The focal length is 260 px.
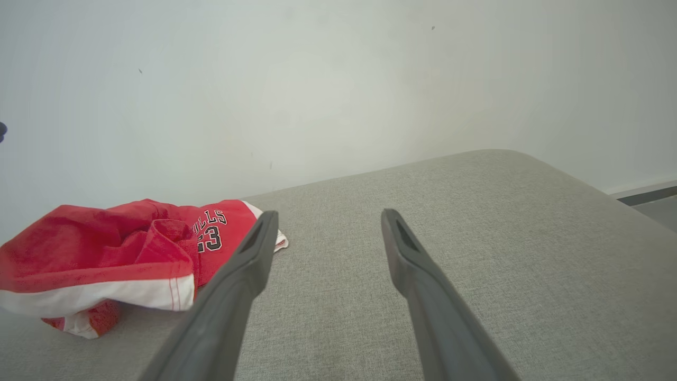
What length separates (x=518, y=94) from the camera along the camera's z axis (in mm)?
542

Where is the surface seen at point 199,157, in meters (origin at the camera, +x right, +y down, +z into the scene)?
(-0.317, -0.118, 0.578)

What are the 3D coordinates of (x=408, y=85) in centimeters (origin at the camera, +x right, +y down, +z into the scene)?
(14.1, -25.5, 52.6)

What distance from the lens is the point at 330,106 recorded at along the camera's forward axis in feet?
1.768

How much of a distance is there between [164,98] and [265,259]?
591 mm

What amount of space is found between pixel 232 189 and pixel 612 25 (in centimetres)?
87.8

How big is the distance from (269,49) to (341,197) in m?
0.335

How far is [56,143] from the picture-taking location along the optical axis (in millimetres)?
545

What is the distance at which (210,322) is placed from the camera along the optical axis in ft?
0.208

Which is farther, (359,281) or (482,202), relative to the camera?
(482,202)

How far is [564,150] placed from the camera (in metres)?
0.602

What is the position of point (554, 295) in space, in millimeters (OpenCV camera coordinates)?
(166, 66, 195)

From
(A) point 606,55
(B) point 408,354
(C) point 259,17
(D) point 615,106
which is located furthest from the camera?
(D) point 615,106

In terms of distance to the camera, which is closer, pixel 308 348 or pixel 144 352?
pixel 308 348

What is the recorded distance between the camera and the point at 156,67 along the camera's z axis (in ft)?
1.601

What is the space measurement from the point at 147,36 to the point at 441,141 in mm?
625

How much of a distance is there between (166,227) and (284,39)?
1.308 ft

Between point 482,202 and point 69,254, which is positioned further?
point 482,202

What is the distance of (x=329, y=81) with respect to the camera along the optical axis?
0.516 metres

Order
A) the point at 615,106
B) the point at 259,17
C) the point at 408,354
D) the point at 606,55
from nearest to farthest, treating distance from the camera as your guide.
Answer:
the point at 408,354 < the point at 259,17 < the point at 606,55 < the point at 615,106

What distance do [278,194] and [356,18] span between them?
1.157 feet

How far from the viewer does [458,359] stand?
5.7 centimetres

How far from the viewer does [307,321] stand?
0.705 feet
